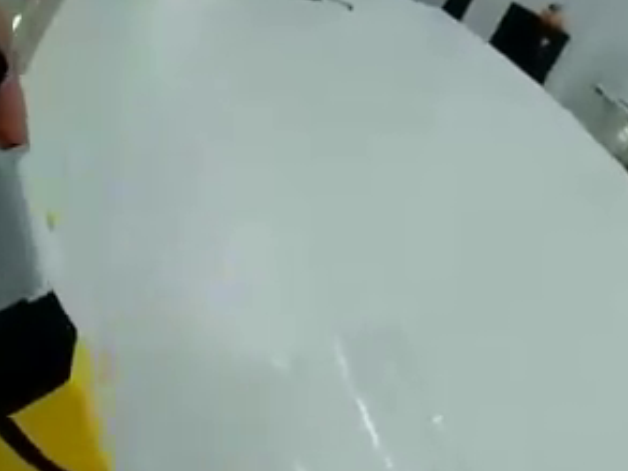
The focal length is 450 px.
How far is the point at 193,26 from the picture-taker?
619mm

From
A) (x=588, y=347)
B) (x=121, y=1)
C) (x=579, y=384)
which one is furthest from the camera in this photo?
(x=121, y=1)

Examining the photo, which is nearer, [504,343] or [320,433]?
[320,433]

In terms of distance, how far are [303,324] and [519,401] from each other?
184mm

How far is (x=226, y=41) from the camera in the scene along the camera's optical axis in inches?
23.89

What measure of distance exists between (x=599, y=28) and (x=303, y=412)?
2.417m

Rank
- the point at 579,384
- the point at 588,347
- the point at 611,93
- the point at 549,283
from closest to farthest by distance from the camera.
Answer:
the point at 579,384
the point at 588,347
the point at 549,283
the point at 611,93

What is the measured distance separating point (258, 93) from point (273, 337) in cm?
33.2

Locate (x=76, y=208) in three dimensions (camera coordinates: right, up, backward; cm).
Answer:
(-17.6, 2.3, -30.2)

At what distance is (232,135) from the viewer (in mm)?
432

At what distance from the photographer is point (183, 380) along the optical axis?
0.241 m

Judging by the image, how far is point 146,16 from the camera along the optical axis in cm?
60.7

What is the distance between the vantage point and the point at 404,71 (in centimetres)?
75.9

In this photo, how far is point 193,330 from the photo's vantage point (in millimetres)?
267

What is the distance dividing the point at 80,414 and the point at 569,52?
96.76 inches

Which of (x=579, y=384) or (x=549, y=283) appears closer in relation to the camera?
(x=579, y=384)

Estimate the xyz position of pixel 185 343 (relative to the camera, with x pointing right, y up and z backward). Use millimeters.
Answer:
(-77, -64, -258)

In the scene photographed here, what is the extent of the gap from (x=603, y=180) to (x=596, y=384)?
58.8 cm

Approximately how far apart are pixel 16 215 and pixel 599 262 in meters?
0.636

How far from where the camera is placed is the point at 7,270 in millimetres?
83

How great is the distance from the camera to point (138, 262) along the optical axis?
0.945 feet

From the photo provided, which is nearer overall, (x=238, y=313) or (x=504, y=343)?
(x=238, y=313)

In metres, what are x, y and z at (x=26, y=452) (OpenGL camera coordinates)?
(-0.080, -0.058, -0.096)
